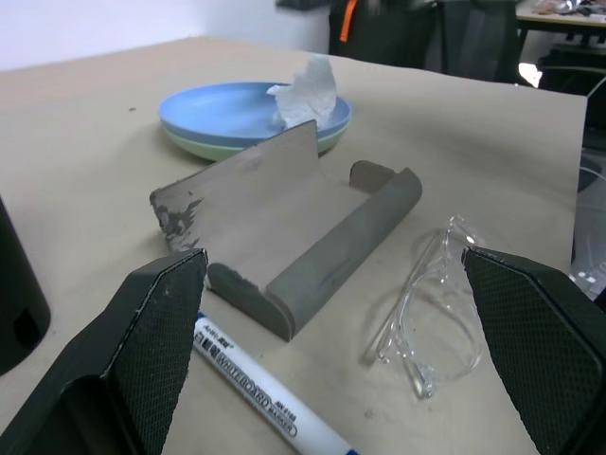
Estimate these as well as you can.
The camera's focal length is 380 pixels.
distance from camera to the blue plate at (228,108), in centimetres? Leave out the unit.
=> 40.6
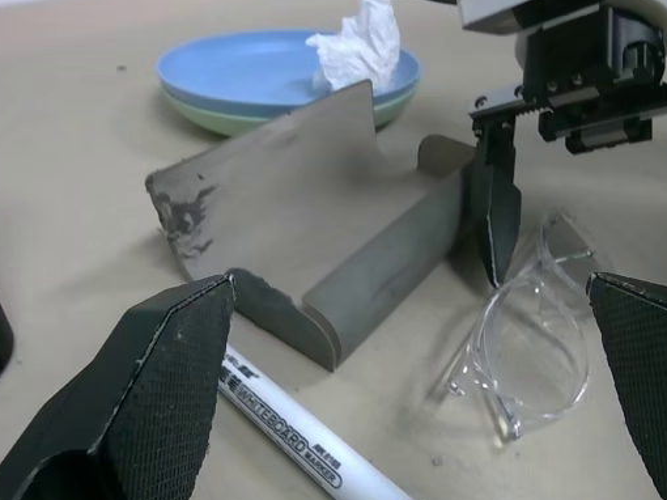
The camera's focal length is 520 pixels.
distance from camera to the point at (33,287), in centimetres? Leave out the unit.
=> 22.4
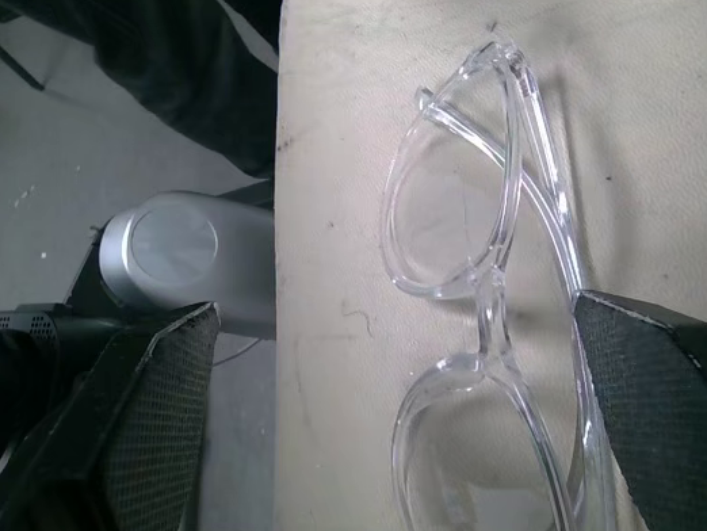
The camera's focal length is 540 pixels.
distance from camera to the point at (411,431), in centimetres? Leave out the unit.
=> 11.8
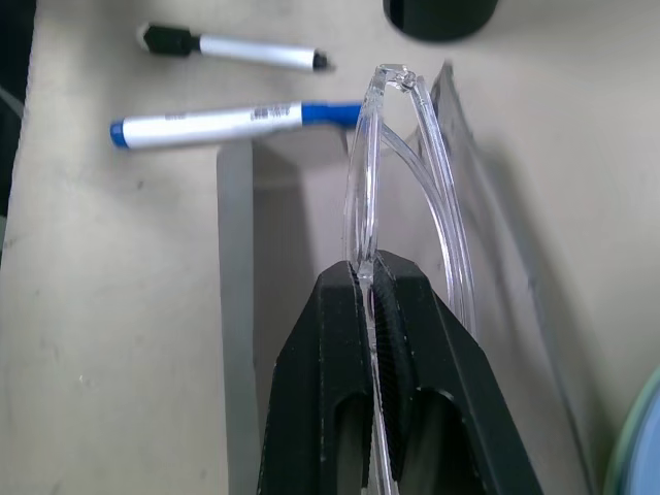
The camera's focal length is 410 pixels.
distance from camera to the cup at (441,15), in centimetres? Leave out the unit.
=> 19.5
